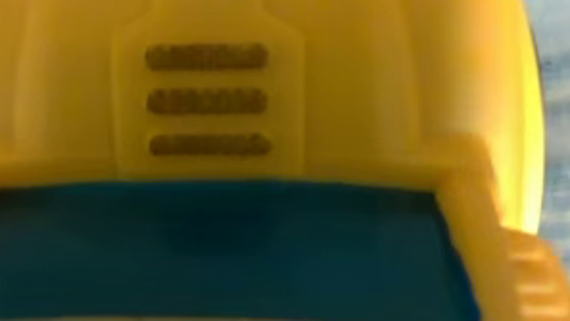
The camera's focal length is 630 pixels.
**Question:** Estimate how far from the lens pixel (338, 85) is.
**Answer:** 6.4 cm

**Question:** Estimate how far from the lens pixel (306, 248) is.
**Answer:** 6.2 cm

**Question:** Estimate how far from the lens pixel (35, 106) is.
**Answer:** 6.3 cm

